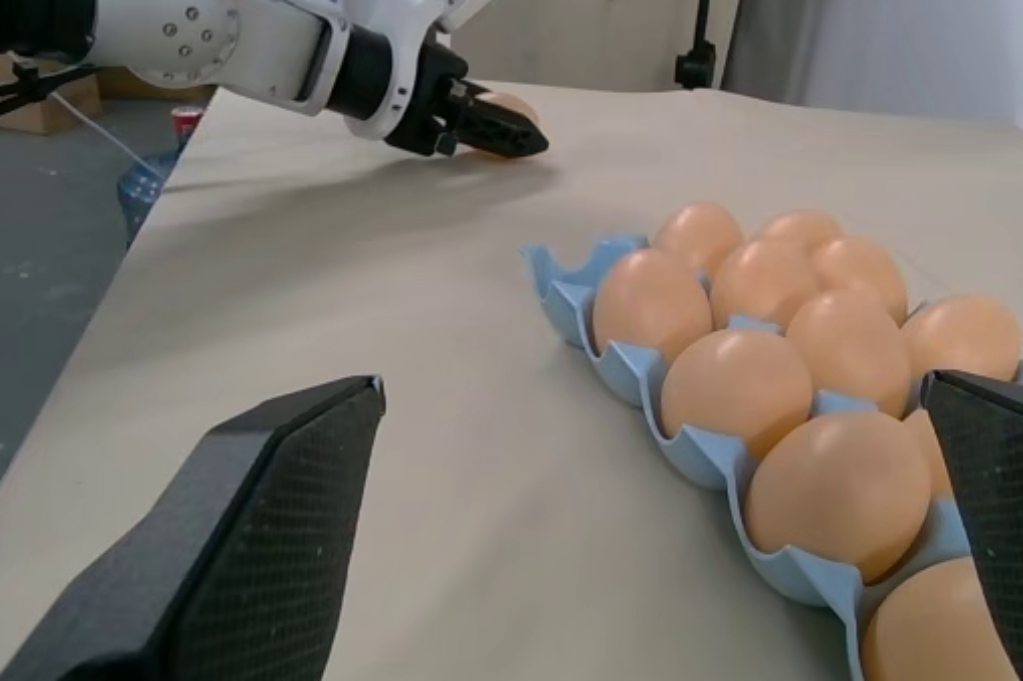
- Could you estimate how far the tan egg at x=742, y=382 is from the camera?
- approx. 22.8 cm
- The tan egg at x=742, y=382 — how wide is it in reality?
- approx. 4.3 cm
